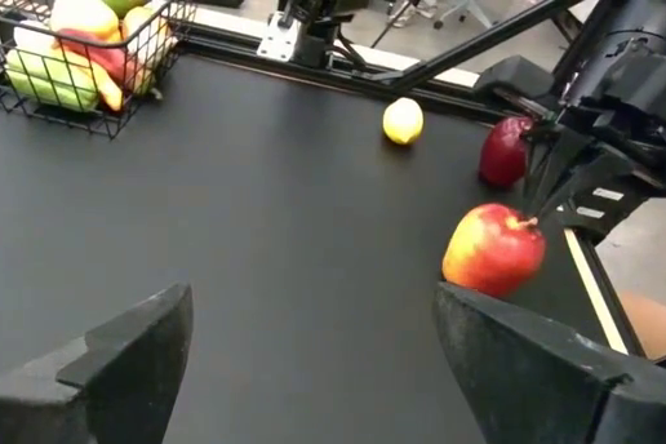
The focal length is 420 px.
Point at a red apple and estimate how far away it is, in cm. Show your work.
Position in the image: (505, 147)
Edge pixels: (499, 186), (509, 117)
Size in the image = sqrt((509 - 499)**2 + (186 - 117)**2) = 70 px
Actual size ~ 8.3 cm
Distance = focal length * actual size / size in the image = 420 * 8.3 / 70 = 49.8 cm
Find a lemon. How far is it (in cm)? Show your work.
Position in the image: (404, 114)
Edge pixels: (402, 98), (402, 143)
Size in the image = 143 - 98 = 45 px
Actual size ~ 6.1 cm
Distance = focal length * actual size / size in the image = 420 * 6.1 / 45 = 56.9 cm
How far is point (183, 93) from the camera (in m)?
0.564
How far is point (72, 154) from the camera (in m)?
0.452
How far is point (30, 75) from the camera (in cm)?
45.8
